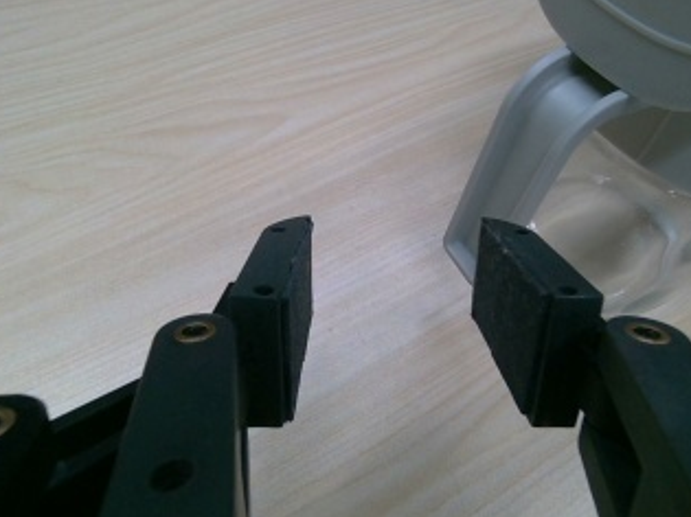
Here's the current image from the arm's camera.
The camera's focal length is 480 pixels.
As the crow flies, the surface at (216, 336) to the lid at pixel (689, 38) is 0.104 m.
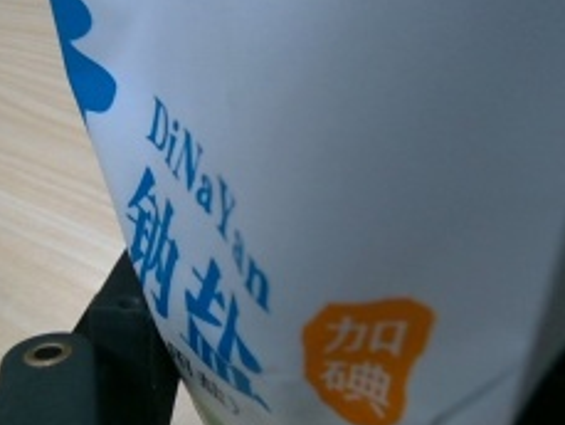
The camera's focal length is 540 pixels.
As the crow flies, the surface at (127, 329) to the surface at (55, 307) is 0.125 m.
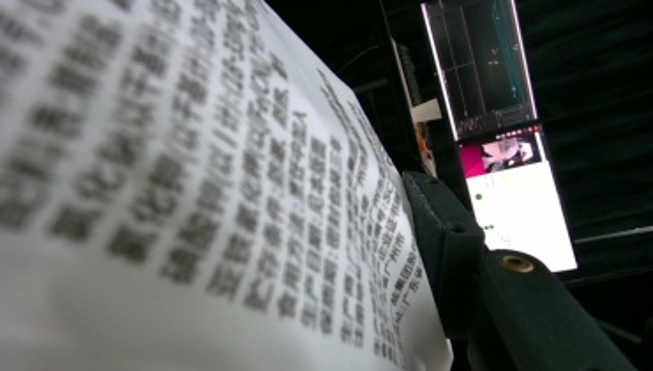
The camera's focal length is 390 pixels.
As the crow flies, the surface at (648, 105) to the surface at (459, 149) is 1.342 m.
